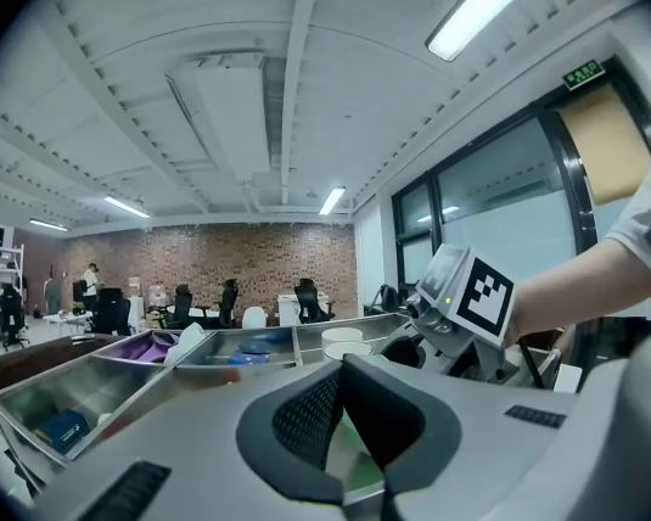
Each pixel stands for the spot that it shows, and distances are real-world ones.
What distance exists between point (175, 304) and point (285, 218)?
8.624ft

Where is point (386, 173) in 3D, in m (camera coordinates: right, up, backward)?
(0.970, 1.435, -2.748)

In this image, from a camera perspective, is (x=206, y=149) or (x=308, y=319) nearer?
(x=206, y=149)

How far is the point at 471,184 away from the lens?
181.9 centimetres

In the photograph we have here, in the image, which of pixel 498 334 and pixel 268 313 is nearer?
pixel 498 334

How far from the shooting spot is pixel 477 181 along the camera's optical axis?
1735mm

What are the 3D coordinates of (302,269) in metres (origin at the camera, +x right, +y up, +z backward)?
(-0.503, -0.196, -3.971)

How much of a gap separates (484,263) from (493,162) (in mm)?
2518

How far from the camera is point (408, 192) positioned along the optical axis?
2.960 meters

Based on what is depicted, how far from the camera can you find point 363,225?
3.762m

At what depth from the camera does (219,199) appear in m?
3.484

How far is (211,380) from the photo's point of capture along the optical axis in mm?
236

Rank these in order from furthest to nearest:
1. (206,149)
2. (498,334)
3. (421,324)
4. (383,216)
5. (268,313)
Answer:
1. (268,313)
2. (383,216)
3. (206,149)
4. (421,324)
5. (498,334)

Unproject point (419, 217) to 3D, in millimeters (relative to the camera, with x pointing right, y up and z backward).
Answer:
(1518, 723, -2736)

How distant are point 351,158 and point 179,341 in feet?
9.412

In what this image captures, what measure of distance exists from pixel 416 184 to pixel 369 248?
58.67 inches

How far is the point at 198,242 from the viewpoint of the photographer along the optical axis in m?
3.528

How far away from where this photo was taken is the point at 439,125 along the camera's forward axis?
5.296 feet

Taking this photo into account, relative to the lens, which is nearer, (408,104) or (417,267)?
(408,104)

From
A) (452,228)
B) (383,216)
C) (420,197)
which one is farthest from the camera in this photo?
(383,216)

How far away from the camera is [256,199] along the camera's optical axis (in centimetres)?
303.5

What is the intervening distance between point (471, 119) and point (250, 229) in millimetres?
4075

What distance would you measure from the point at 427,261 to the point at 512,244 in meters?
1.264
